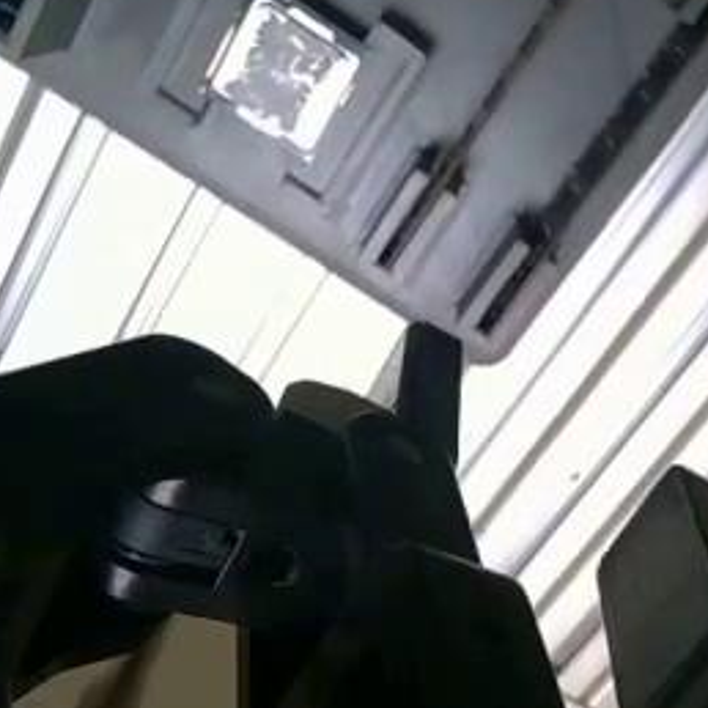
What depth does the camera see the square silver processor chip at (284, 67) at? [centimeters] 30.6
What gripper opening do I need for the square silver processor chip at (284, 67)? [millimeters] 37
